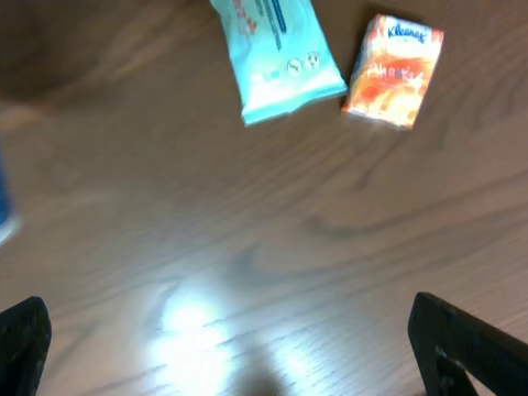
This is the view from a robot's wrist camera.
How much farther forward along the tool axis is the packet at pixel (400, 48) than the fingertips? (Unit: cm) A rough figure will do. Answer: roughly 22cm
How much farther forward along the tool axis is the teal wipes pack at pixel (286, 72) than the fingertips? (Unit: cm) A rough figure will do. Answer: roughly 22cm
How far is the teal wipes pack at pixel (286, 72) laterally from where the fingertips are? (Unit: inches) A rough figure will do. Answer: 2in to the right
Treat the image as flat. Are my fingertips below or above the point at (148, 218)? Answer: below
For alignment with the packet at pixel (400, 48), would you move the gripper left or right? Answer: right
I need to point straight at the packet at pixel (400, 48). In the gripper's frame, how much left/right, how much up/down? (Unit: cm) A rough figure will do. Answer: 13cm to the right and 6cm up
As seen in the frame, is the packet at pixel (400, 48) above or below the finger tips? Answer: above
